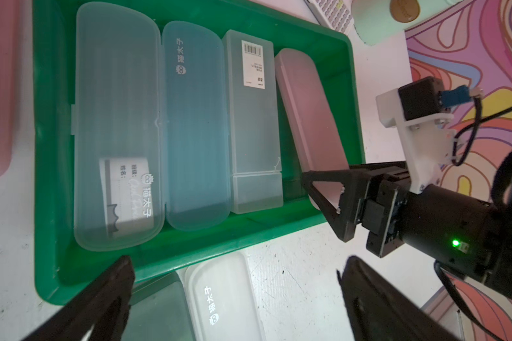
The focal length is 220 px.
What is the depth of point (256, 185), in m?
0.264
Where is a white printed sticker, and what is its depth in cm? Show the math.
Position in the image: (252, 49)
Edges: (251, 42), (254, 87)
Apparent size = √((254 − 251)² + (87 − 42)²) = 45 px
Actual size ≈ 5.5 cm
Distance from the camera = focal length × actual size ÷ apparent size = 220 × 5.5 ÷ 45 = 26.9 cm
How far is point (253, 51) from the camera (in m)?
0.280
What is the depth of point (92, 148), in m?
0.178
